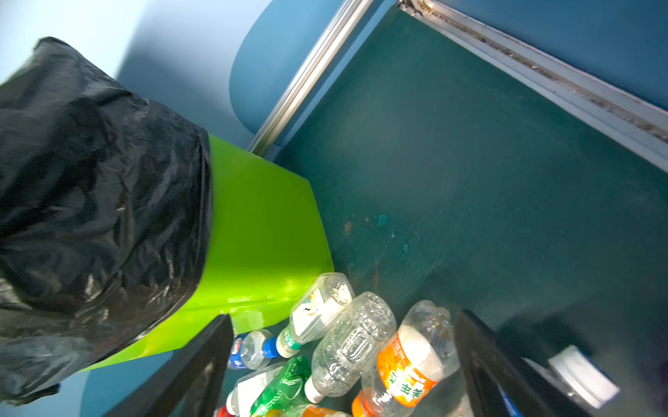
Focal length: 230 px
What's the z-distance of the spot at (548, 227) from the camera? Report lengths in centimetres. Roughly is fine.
It's roughly 23 cm from the lens.
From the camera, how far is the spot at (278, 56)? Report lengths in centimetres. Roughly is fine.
It's about 46 cm away.
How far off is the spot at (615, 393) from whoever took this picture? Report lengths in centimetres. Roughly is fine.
Estimated at 16 cm.
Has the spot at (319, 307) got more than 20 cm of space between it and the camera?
yes
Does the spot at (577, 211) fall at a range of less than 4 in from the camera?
no
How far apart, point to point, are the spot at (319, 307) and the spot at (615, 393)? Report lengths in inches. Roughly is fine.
I get 11 in.
